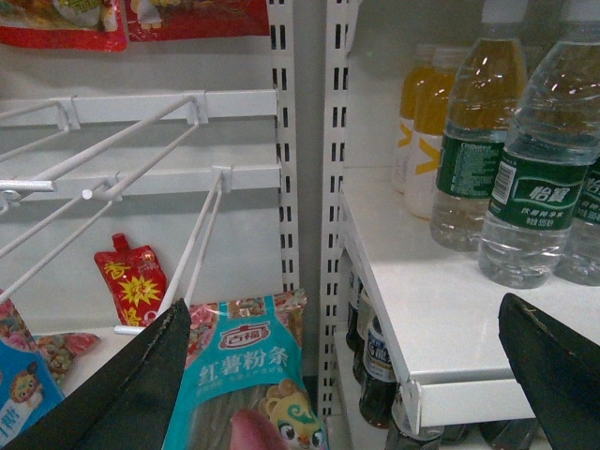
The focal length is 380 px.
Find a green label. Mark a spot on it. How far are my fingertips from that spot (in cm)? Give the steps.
Where the fingertips would meet: at (341, 317), depth ≈ 10.0 cm
Green label: at (467, 171), depth ≈ 34.2 cm
Forward = object depth - fingertip depth = 34.2 - 10.0 = 24.2 cm
Right of the fingertips ≈ 13.6 cm
Down from the fingertips ≈ -7.9 cm
Distance = √(forward² + right² + down²) = √(24.2² + 13.6² + (-7.9)²) = 28.9 cm
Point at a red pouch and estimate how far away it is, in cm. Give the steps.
Pixel: (132, 272)
Edge pixels: (109, 289), (160, 267)
Span in pixels = √((160 - 109)² + (289 - 267)²) = 56 px
Actual span ≈ 8.8 cm
Depth = focal length × actual span / span in pixels = 380 × 8.8 / 56 = 59.7 cm
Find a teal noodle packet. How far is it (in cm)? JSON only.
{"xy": [245, 360], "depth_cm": 51.7}
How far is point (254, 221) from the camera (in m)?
0.575
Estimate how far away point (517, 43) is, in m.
0.307
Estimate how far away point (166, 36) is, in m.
0.403
